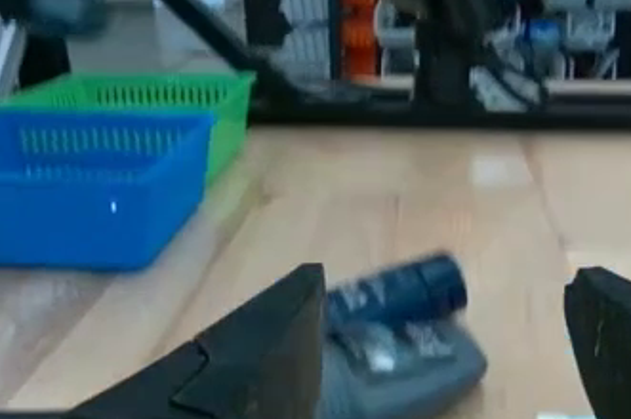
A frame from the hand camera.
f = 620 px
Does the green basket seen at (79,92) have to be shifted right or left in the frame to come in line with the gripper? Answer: Right
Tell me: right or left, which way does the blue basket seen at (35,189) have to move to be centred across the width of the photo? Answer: Right
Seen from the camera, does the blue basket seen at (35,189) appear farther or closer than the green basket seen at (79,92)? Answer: Closer
